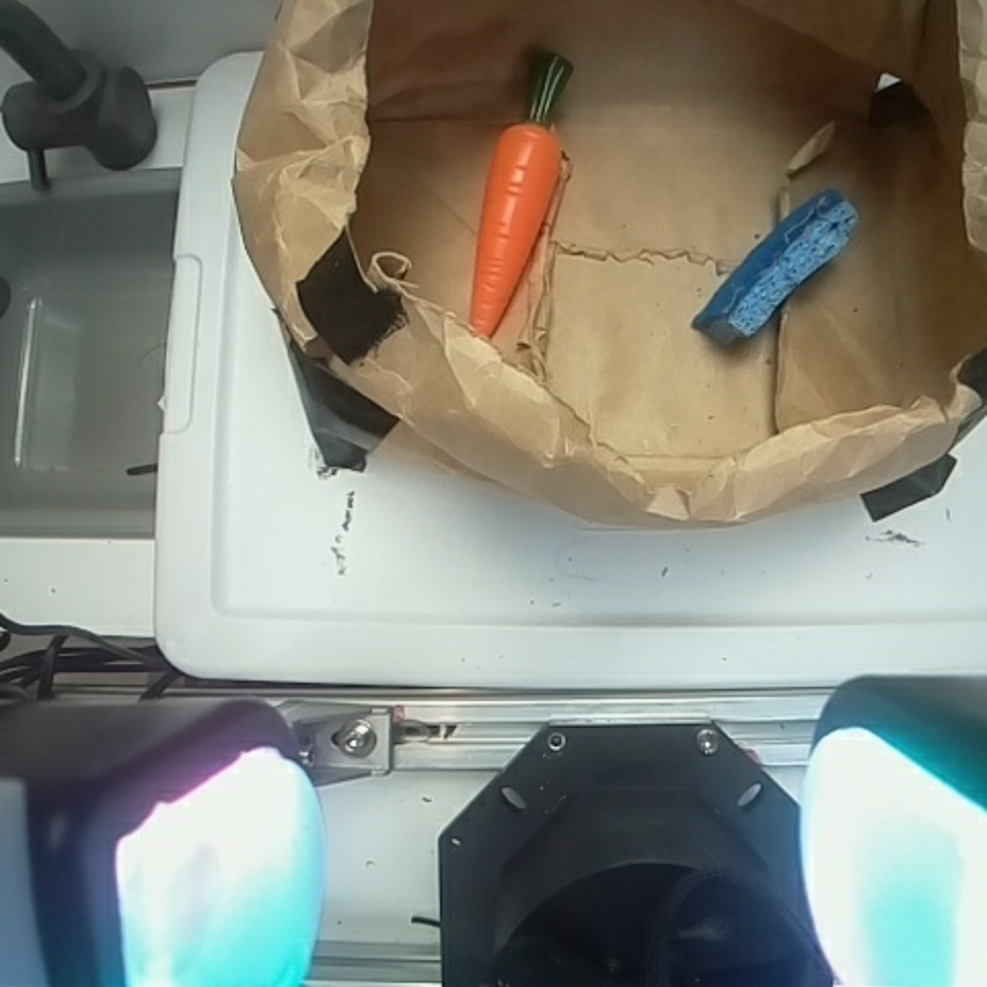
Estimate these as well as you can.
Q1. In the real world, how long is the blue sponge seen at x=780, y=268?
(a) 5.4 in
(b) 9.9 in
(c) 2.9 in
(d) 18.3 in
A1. (c) 2.9 in

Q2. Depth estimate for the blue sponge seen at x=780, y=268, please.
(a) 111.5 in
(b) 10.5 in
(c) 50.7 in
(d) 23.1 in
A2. (b) 10.5 in

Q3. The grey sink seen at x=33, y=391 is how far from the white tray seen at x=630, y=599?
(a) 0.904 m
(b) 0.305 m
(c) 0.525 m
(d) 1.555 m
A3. (b) 0.305 m

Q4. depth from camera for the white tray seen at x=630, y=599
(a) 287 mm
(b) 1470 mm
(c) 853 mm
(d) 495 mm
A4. (a) 287 mm

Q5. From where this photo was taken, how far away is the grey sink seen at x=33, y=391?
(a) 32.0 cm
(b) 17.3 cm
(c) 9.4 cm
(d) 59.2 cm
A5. (a) 32.0 cm

